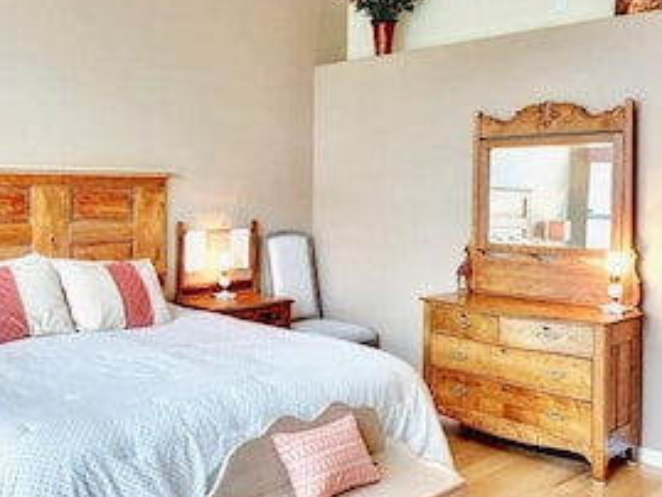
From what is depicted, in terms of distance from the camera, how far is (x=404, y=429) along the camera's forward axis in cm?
296

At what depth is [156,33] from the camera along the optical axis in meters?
4.40

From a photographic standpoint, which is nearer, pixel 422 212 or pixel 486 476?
pixel 486 476

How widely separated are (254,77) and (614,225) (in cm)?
248

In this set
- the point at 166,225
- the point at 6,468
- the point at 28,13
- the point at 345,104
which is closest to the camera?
the point at 6,468

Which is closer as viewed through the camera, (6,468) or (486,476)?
(6,468)

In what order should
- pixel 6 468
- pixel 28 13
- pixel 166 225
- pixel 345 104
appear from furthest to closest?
pixel 345 104 > pixel 166 225 > pixel 28 13 > pixel 6 468

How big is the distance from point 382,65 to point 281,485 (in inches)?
136

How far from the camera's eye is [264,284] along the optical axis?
5266mm

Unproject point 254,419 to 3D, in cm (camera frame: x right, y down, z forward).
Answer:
(-27, 57, 247)

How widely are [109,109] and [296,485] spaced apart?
2739 millimetres

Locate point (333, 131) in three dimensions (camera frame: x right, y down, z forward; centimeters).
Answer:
(-1, -89, 545)

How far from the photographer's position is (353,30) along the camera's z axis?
5715mm

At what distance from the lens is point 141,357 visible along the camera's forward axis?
293 centimetres

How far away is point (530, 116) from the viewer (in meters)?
4.40

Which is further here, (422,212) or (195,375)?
(422,212)

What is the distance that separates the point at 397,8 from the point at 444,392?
269 cm

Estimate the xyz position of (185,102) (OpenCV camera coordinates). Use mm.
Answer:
(-976, -974, 4633)

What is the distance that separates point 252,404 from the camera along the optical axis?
8.19 feet

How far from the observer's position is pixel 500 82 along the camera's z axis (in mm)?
4549

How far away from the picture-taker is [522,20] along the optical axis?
4.80m

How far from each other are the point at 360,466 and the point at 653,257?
7.82 feet

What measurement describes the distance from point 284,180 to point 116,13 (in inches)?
70.5
